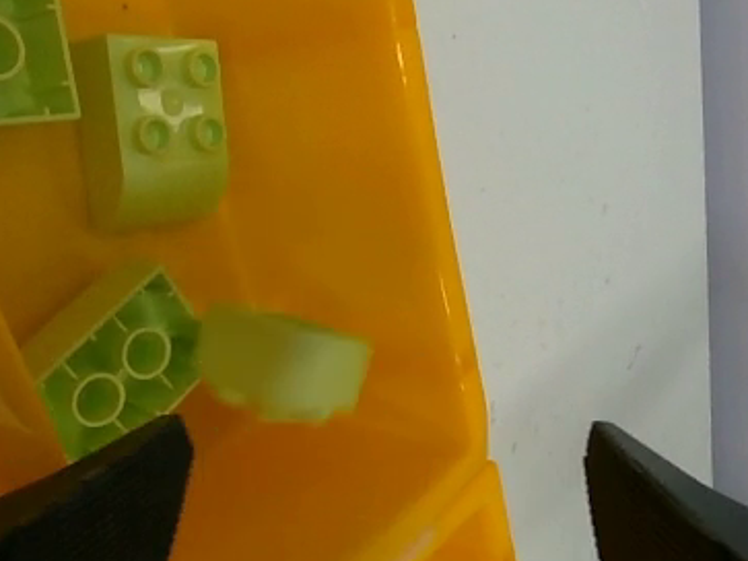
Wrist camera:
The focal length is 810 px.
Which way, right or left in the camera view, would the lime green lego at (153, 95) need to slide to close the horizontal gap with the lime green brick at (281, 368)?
right
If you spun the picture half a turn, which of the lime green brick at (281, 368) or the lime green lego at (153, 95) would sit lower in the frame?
the lime green lego
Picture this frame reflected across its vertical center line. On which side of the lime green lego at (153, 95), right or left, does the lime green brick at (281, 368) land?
left
